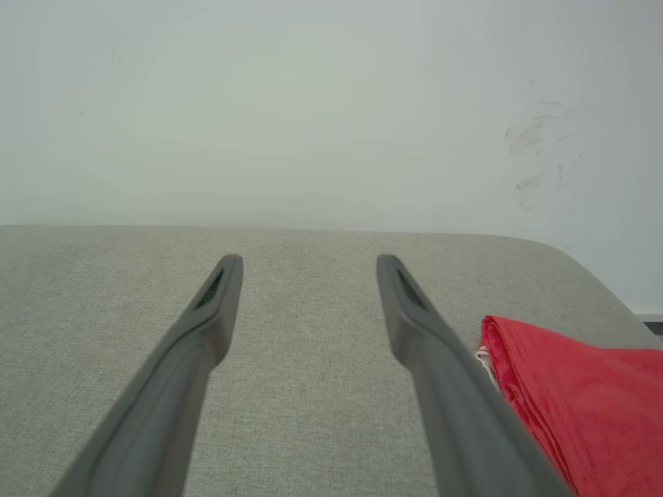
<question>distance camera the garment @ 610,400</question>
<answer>238 mm</answer>
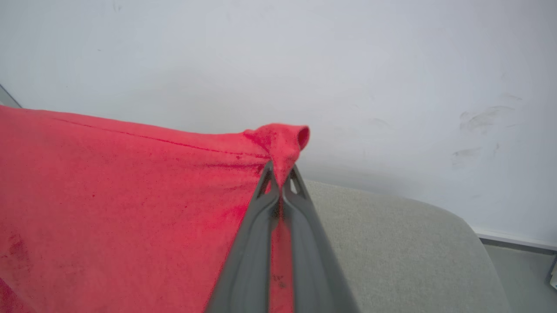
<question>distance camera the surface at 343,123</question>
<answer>481 mm</answer>
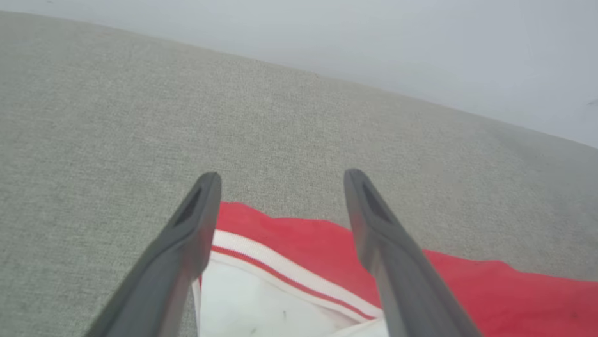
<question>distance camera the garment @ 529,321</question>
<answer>231 mm</answer>
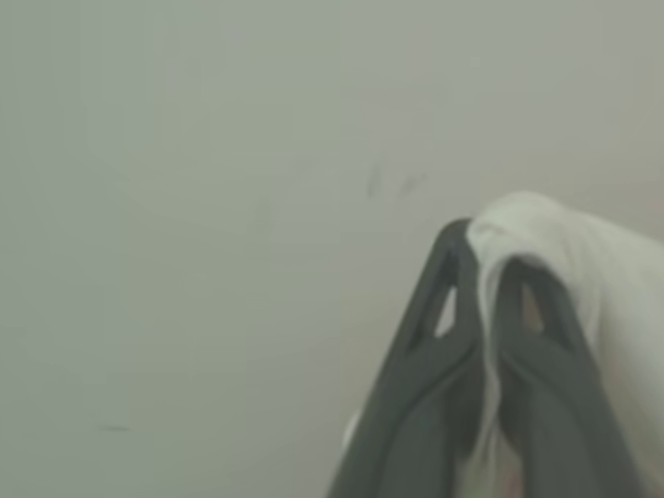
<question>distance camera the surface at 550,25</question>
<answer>235 mm</answer>
